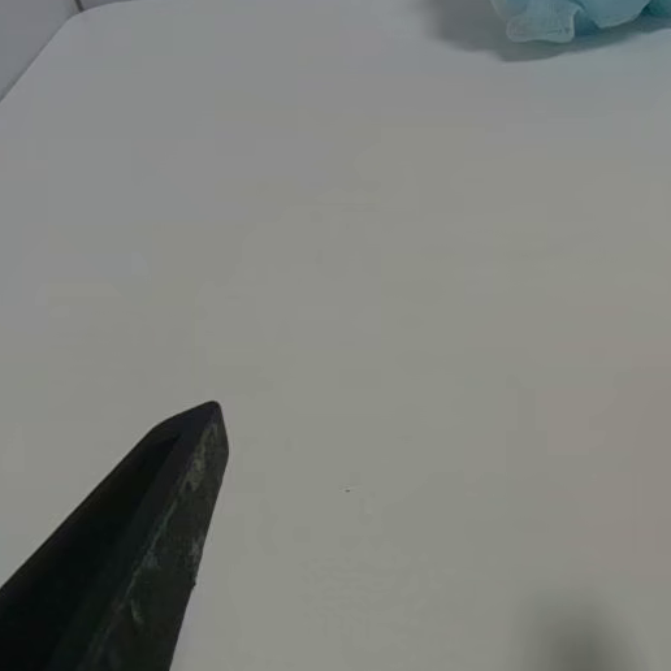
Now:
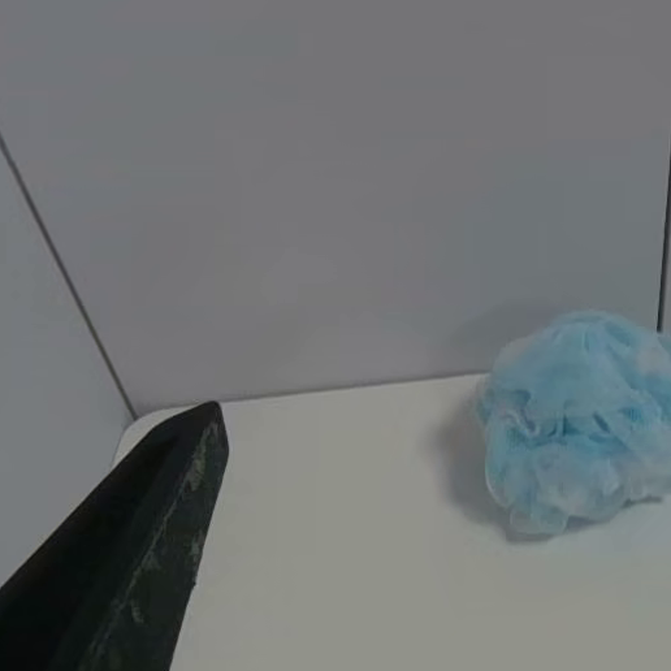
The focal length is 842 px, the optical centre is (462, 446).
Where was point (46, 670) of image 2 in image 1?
on the gripper
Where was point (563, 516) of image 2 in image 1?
[577, 15]
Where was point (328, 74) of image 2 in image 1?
out of view
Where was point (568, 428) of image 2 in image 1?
out of view
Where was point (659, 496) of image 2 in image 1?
out of view
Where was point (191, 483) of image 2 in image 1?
on the gripper
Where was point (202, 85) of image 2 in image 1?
out of view
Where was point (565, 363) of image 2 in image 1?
out of view
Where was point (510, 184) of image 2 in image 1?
out of view
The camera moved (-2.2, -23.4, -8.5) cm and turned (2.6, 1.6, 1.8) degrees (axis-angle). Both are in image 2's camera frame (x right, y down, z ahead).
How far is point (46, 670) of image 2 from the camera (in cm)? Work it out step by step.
Match in image 1: it moves with the camera, so can't triangulate
Estimated depth ≈ 7.5 cm
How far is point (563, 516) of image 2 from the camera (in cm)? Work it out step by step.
Match in image 1: (577, 15)
Lens distortion: small
Without the rotation = (577, 15) rotated by (-2.6, -1.6, -1.8) degrees = (538, 60)
Shift in y = 60 − 516 = -456 px
Pixels from centre = 60 − 446 = -386 px
Depth = (focal length × move down − pixels from centre × move ahead) ÷ shift = (842 × (-23.4) − (-386) × (-8.5)) ÷ (-456) = (-19702.8 − 3281) ÷ (-456) = -22983.8 ÷ (-456) = 50.4 cm
